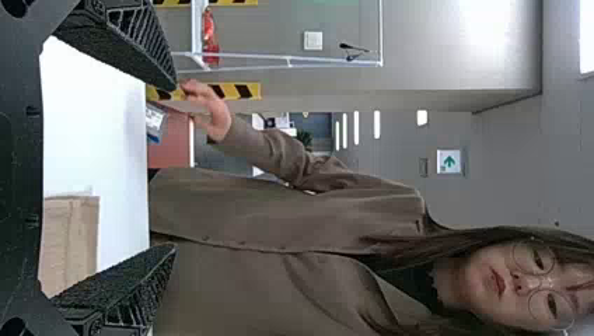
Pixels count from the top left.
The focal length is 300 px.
Query: Estimate the distance from the camera to the spot at (437, 59). [m]
Result: Looks like 2.02 m.
Query: Let me check the distance from the spot at (257, 94) to the spot at (437, 59). [m]
Result: Around 1.24 m.
Query: How much deeper does the spot at (447, 144) sit in the image than the spot at (257, 94)? [m]
Result: Just about 1.26 m.
Query: Measure the spot at (272, 95) to the spot at (280, 123), straight line. [m]
Result: About 7.13 m apart.
Query: Estimate the camera's range to the spot at (280, 123). [m]
Result: 9.17 m or so.
Query: camera-to-spot at (216, 16) minus camera-to-spot at (311, 167)? [m]
Result: Around 1.32 m, I think.
Query: Estimate the camera's range to the spot at (272, 95). [m]
Result: I'd estimate 2.09 m.
Query: The spot at (447, 144) is how far from the spot at (311, 167)? [m]
Result: It comes to 3.08 m.
